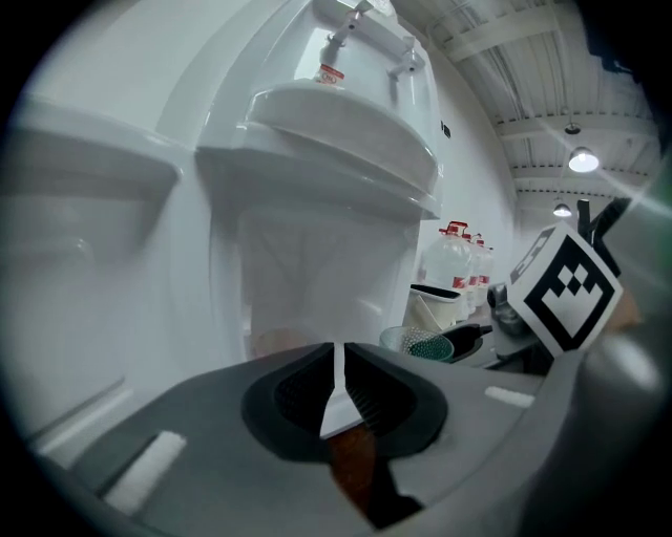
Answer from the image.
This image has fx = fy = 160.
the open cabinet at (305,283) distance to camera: 34.6 cm
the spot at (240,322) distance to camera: 15.7 cm
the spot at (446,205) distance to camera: 96.9 cm
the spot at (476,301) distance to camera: 91.5 cm
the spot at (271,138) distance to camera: 8.9 cm
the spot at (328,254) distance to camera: 35.7 cm
